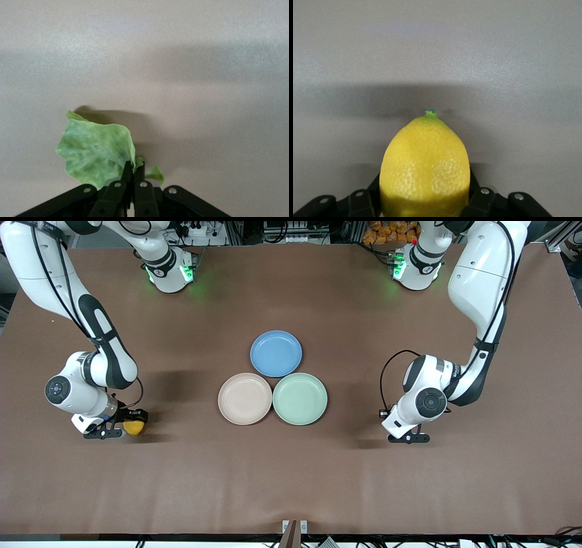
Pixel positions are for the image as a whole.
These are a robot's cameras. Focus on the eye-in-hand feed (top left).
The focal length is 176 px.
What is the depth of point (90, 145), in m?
0.145
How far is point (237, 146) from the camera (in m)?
0.169
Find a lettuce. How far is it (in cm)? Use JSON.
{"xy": [95, 151], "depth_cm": 14.6}
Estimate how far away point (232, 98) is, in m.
0.156
